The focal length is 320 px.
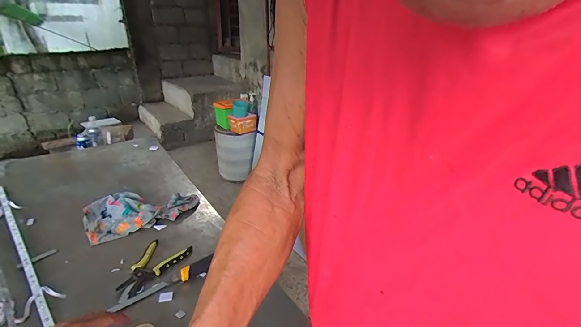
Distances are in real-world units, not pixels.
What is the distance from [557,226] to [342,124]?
138 millimetres

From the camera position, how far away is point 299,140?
32.5cm

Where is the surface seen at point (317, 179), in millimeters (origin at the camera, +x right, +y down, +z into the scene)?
(24, 15, 290)

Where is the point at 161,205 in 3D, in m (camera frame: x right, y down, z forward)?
(-0.372, 0.122, 0.916)

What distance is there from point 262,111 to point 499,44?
2.46 metres

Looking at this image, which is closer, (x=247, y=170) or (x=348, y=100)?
(x=348, y=100)

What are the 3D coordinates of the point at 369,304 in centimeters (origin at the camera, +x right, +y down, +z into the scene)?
(6.5, 11.5, 25.9)

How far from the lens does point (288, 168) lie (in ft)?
1.16

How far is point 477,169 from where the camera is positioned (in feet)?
0.54

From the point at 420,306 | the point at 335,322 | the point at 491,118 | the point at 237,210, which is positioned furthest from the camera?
the point at 237,210

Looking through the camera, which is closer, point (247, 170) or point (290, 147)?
point (290, 147)

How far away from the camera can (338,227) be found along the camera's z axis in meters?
0.27

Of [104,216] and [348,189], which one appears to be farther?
[104,216]

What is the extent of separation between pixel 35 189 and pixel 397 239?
1236mm

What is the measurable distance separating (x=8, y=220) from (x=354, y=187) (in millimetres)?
1038

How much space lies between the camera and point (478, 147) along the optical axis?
0.524ft

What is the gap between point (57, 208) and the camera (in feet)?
3.14

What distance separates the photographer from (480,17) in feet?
0.29

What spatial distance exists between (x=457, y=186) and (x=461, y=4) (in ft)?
0.37

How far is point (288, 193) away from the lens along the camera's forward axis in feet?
1.19

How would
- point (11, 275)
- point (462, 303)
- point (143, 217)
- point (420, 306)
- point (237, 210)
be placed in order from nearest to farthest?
point (462, 303), point (420, 306), point (237, 210), point (11, 275), point (143, 217)

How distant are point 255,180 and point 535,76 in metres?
0.27

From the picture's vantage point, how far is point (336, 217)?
27.2 cm
